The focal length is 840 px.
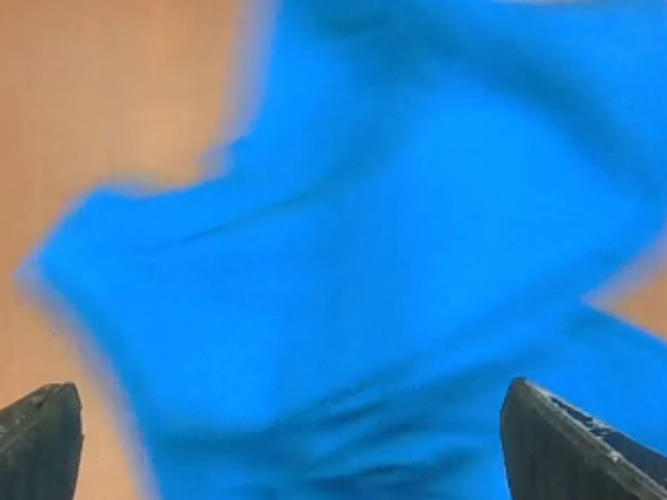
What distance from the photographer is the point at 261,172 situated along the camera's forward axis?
0.301m

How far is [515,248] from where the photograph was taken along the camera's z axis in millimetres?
290

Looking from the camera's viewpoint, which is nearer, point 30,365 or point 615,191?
point 615,191

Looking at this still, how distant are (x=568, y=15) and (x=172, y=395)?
7.79 inches

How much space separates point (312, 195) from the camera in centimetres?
30.7

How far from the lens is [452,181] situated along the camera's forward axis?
0.977 feet

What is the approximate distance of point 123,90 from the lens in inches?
13.46

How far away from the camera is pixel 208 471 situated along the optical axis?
301 mm

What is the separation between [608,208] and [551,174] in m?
0.023

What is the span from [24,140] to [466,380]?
0.203 metres

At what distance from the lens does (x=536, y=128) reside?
0.302 metres

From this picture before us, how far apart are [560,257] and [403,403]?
75 mm

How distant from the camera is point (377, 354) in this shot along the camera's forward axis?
291 millimetres

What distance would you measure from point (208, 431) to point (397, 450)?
72 millimetres

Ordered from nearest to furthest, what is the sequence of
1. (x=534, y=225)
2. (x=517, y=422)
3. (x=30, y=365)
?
(x=517, y=422) → (x=534, y=225) → (x=30, y=365)

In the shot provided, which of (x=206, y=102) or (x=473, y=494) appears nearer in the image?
(x=473, y=494)

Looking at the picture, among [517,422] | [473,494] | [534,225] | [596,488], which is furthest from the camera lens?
[534,225]

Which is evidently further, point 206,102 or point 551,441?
point 206,102

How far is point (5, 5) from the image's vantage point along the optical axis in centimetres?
34.6

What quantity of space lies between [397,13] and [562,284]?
11.1 centimetres

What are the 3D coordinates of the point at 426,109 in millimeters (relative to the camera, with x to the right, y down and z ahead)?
(33, -50, 305)

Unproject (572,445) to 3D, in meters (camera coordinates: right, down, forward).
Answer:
(0.032, 0.026, 0.111)

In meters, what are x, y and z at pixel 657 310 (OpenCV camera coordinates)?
(0.127, 0.024, 0.332)
